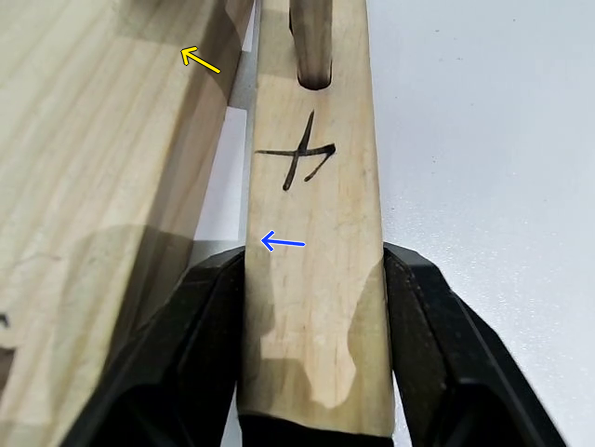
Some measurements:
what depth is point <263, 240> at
8.6 cm
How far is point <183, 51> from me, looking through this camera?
10.5 cm
